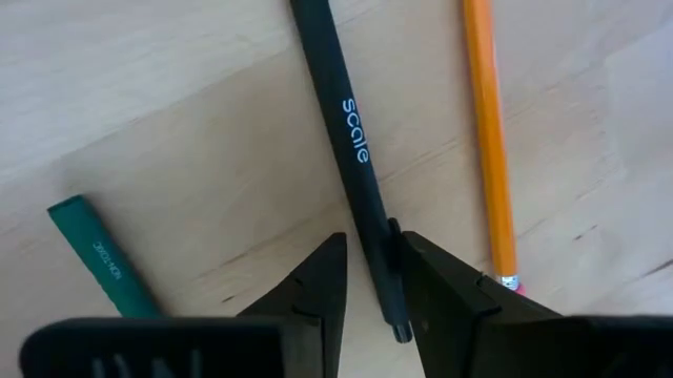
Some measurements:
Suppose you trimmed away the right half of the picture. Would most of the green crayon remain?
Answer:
yes
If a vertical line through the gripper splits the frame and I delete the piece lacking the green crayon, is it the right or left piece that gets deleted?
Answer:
right
